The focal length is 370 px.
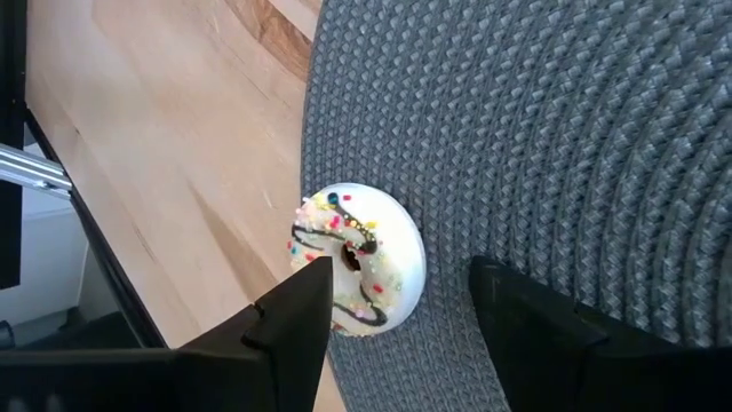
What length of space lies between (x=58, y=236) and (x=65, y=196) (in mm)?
53

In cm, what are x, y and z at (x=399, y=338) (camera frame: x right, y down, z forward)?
(0.9, 4.3, 12.3)

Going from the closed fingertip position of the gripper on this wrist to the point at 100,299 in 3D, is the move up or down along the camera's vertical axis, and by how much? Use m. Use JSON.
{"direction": "down", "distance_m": 0.055}

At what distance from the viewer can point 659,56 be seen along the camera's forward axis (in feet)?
0.24

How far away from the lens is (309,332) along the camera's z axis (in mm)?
76

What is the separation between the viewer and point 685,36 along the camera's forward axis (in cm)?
7.0

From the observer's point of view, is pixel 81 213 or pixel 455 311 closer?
pixel 455 311

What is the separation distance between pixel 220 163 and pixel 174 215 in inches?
2.26

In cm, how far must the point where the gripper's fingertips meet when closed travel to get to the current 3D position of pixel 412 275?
0.3

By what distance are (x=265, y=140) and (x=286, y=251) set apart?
1.78 inches

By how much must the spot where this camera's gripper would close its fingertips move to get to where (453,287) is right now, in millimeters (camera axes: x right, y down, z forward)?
(13, 5, -1)

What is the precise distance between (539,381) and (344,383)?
0.09 meters

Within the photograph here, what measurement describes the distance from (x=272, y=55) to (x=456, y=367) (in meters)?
0.12

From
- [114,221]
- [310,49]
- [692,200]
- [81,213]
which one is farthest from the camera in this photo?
[81,213]

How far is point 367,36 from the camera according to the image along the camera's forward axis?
108mm

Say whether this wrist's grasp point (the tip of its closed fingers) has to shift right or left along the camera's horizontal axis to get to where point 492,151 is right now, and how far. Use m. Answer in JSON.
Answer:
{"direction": "right", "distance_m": 0.020}

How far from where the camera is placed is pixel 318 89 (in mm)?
122

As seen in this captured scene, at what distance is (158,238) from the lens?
218mm

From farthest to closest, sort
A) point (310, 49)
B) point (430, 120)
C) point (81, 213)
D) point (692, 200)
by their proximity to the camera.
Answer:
point (81, 213) > point (310, 49) > point (430, 120) > point (692, 200)

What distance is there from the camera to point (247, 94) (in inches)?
5.83

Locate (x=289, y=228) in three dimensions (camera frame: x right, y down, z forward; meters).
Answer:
(-0.032, 0.008, 0.148)

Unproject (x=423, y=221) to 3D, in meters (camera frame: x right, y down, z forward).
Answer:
(0.015, 0.004, 0.110)

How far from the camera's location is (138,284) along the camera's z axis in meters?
0.25

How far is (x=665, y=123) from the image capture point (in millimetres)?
73

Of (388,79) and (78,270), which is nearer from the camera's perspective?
(388,79)

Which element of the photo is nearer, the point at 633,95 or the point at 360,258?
the point at 633,95

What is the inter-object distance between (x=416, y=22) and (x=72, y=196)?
0.32 metres
